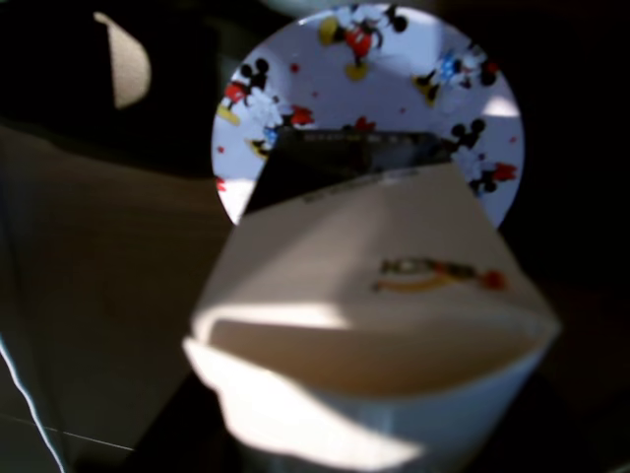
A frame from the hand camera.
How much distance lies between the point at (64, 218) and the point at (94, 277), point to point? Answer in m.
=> The distance is about 0.044 metres.
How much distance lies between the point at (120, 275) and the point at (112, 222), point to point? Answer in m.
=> The distance is about 0.040 metres.
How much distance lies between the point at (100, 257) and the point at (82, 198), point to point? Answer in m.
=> The distance is about 0.041 metres.
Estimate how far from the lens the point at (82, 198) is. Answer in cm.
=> It's roughly 14.7 centimetres from the lens.
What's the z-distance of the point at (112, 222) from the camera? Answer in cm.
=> About 15.5 centimetres.
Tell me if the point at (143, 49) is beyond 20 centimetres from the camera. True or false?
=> false
